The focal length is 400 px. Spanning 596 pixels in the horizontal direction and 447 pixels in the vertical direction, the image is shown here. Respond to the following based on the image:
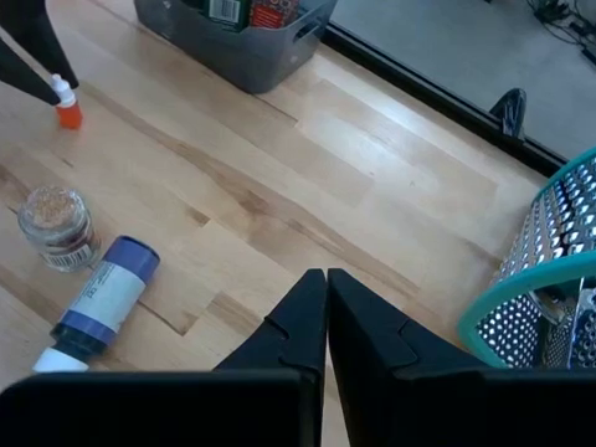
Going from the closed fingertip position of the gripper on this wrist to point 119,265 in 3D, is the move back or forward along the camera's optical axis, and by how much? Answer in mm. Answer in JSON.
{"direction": "forward", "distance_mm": 156}

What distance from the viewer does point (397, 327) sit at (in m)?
0.07

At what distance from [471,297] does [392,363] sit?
0.32 meters

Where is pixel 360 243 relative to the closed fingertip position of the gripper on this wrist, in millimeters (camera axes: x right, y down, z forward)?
(45, 0, 244)

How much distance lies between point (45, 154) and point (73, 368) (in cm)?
18.8

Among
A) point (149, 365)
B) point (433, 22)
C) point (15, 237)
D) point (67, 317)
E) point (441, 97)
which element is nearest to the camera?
point (67, 317)

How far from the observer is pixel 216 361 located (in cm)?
28.1

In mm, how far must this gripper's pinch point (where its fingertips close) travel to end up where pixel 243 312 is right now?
205

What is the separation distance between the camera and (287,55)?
0.39 meters

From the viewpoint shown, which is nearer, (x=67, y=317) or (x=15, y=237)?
(x=67, y=317)

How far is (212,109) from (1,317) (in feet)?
0.80

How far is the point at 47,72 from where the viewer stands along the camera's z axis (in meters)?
0.34

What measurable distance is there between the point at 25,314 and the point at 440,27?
2392 mm

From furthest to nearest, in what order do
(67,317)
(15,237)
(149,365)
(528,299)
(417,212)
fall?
(417,212) > (528,299) > (15,237) > (149,365) > (67,317)

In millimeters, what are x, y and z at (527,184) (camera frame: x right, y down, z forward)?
(247, -42, 434)

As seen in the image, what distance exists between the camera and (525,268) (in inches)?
10.09

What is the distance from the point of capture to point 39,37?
302mm

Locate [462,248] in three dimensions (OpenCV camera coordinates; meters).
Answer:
(0.152, 0.024, 0.374)

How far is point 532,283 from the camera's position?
24.7 centimetres

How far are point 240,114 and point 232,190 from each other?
0.09 meters

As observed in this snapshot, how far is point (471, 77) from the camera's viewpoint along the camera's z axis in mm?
1995

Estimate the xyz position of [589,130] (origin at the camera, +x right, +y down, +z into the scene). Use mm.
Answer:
(1425, -452, 1964)

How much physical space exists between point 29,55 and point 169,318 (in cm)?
26.1

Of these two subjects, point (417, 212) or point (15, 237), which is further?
point (417, 212)

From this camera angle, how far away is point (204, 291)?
0.996ft

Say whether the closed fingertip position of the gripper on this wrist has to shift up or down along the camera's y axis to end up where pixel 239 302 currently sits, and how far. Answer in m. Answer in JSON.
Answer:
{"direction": "down", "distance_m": 0.041}

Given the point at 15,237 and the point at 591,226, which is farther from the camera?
the point at 15,237
